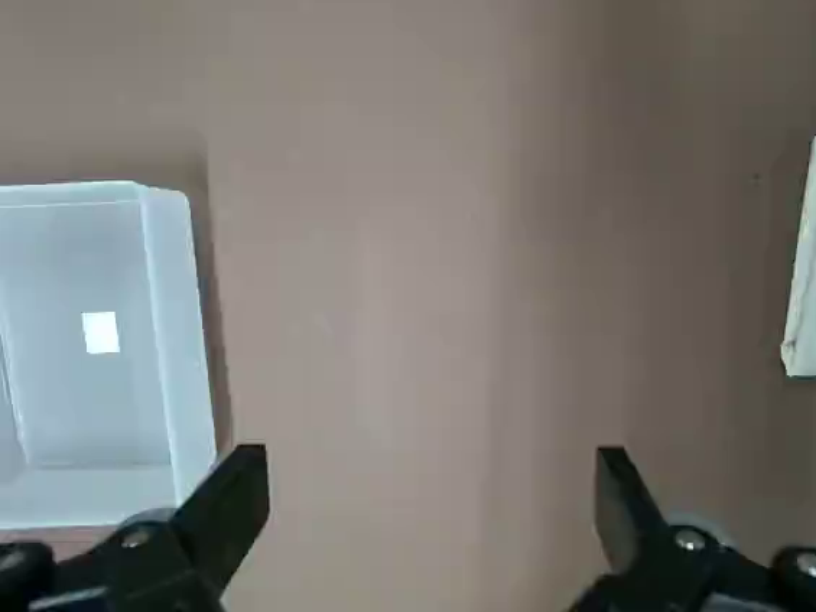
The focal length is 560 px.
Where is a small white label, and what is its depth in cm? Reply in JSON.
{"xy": [101, 331], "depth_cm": 61.3}
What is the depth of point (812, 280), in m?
0.596
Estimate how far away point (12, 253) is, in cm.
60.1
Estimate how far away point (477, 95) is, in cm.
57.9
